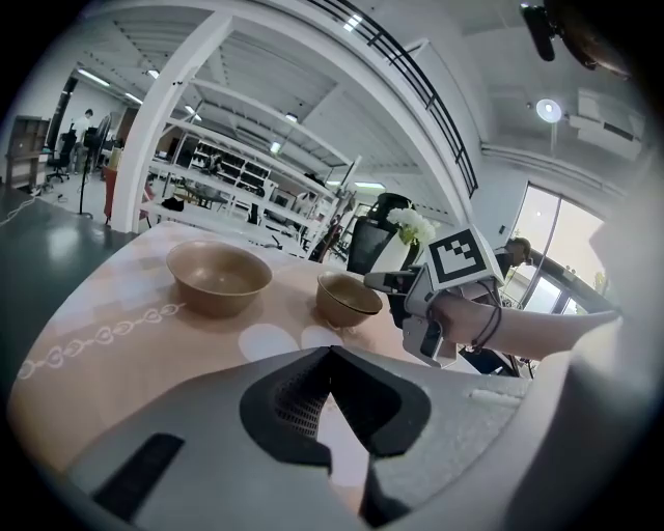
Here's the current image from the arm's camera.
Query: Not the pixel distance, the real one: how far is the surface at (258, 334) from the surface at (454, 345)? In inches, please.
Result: It's about 9.5 inches.
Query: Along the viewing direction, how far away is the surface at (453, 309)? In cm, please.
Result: That's 14.2 centimetres.
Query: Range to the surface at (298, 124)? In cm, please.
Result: The camera is 114.1 centimetres from the surface at (298, 124).
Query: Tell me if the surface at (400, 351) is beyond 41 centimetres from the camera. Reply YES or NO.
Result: NO.
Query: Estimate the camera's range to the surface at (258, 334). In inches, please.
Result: Roughly 6.2 inches from the viewpoint.
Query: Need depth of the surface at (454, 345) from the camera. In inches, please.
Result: Roughly 6.2 inches from the viewpoint.
